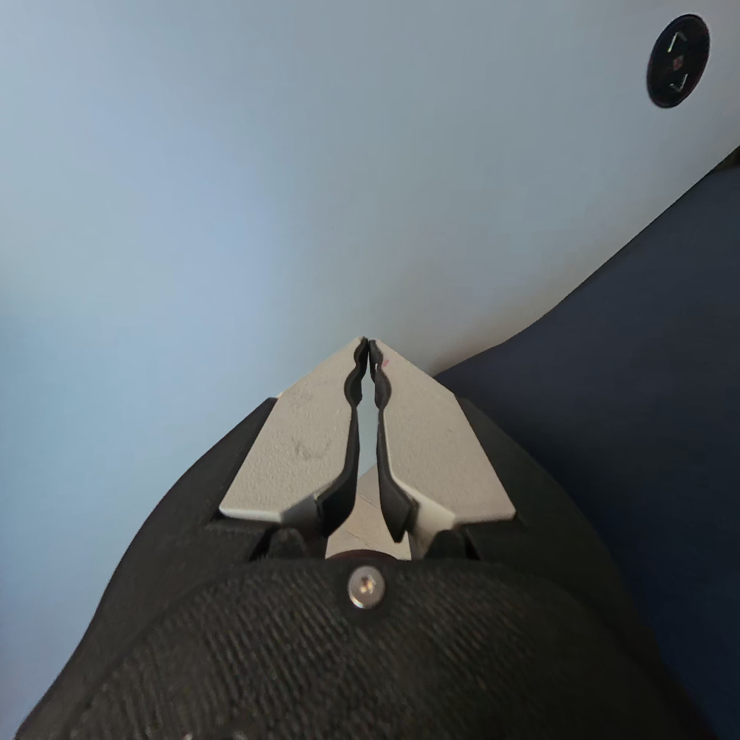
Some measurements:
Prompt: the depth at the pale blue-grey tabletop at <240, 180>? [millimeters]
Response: 139 mm

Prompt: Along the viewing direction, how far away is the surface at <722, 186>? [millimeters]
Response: 174 mm

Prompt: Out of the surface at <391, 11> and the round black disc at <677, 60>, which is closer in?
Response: the surface at <391, 11>

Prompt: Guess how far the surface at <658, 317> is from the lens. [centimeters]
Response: 15 cm

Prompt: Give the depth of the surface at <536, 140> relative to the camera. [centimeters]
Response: 16 cm

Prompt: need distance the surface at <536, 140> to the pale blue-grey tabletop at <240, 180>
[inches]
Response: 6 in

